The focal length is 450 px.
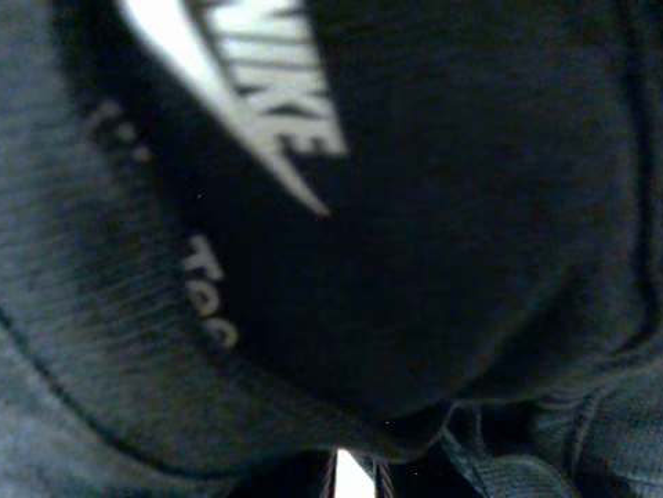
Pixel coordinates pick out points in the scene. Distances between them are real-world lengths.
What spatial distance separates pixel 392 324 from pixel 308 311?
0.041ft

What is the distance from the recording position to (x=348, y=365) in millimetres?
66

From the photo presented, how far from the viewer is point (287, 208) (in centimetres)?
6.0

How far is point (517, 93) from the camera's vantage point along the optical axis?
0.059 metres

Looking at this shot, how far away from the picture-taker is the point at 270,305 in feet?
0.207

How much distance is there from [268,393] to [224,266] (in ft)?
0.060

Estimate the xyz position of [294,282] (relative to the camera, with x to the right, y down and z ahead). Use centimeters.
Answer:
(-0.5, 0.5, 6.3)

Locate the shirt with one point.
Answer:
(500,237)

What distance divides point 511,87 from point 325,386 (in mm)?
50

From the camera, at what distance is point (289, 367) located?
66 mm

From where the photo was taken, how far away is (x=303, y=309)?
0.209 feet

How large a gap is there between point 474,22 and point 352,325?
0.044 m

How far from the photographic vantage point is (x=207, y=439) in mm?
62

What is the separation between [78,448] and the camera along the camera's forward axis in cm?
6.1

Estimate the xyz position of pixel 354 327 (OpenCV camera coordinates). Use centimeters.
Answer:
(0.3, 1.1, 6.5)
